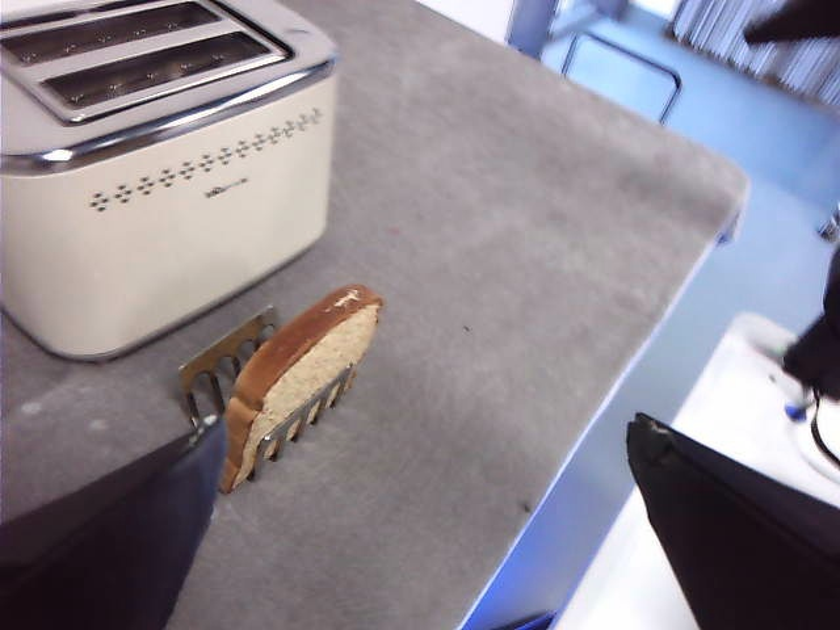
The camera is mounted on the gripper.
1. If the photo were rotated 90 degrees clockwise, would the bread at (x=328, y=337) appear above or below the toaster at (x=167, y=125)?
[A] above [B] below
B
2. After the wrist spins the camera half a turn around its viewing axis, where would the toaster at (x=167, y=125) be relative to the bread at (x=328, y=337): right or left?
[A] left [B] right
B
